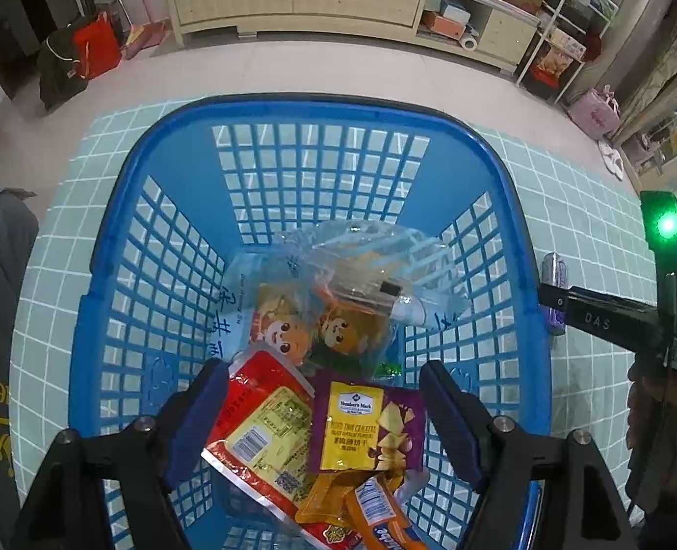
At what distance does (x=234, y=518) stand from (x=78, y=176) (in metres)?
0.376

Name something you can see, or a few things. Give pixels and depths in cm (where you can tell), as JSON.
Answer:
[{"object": "orange packet", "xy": [391, 536], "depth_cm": 10.1}, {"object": "teal checked cloth", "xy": [72, 163]}, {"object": "blue plastic basket", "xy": [121, 227], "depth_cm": 9.6}, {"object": "red bag", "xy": [94, 48]}, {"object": "long pale sideboard", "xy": [308, 1]}, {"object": "red packet", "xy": [264, 433], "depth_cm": 15.0}]

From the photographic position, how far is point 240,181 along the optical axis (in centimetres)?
16.0

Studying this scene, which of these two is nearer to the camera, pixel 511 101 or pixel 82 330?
pixel 82 330

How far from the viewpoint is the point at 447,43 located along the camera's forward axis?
103.3 cm

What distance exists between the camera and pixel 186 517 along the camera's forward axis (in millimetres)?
116

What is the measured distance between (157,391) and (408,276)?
0.130 metres

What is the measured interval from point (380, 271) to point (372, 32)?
141.8 cm

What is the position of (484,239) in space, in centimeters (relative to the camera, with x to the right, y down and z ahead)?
(6.9, -1.7, 13.0)

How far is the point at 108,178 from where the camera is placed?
238mm

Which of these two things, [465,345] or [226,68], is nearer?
[465,345]

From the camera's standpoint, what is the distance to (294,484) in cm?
14.0

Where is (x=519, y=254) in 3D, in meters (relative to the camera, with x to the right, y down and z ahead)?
(0.074, -0.009, 0.107)

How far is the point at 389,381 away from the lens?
191 millimetres

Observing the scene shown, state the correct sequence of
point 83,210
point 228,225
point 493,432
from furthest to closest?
point 83,210 > point 228,225 > point 493,432

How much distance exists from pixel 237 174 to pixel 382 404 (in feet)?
0.480

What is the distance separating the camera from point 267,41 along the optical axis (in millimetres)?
1017

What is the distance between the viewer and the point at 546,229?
27.0 cm
